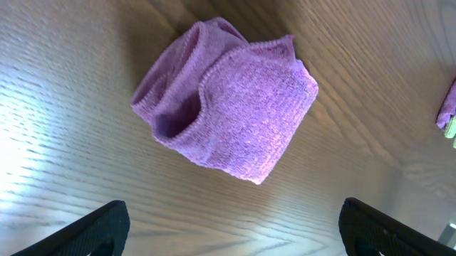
If the end effector should aim straight at the cloth @ (225,95), what in-plane move is needed? Left 0.3 cm / up 1.9 cm
Forward gap along the approach axis between gripper tips and the cloth @ (225,95)? Around 9.1 cm
